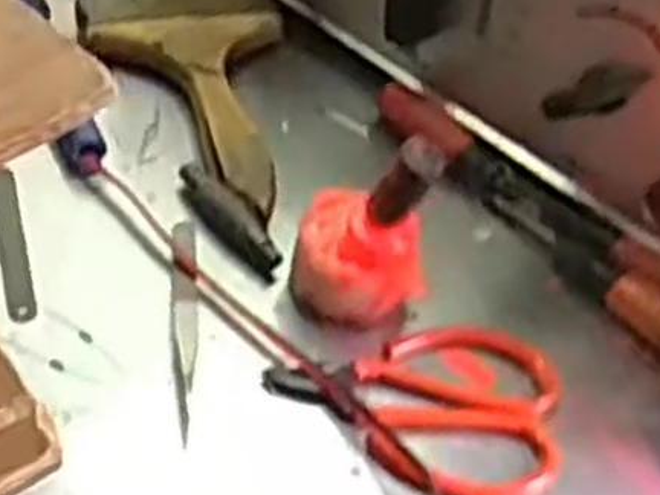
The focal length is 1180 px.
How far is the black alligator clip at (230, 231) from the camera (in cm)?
50.6
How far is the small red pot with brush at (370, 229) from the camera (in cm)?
45.3
